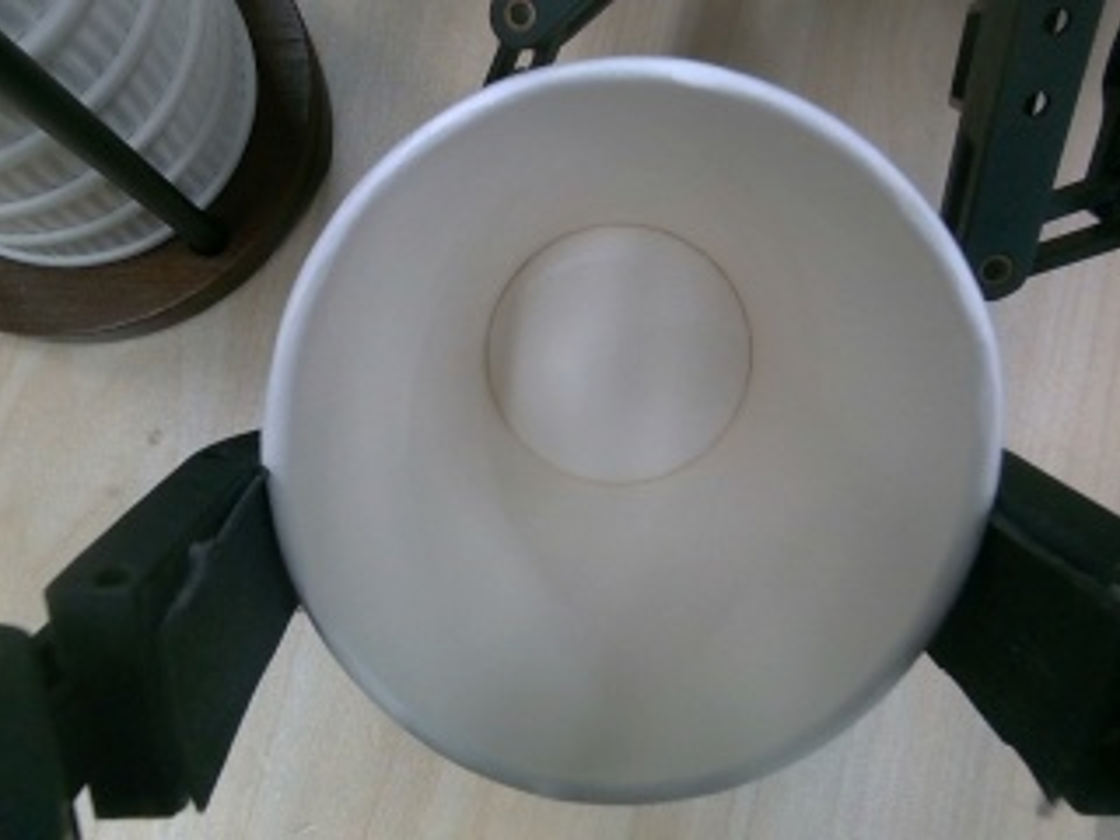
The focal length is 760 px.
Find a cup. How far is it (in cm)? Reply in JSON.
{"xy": [617, 351], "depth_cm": 12.3}
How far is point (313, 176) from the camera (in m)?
0.174
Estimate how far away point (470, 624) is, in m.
0.091
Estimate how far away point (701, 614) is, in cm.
9.5
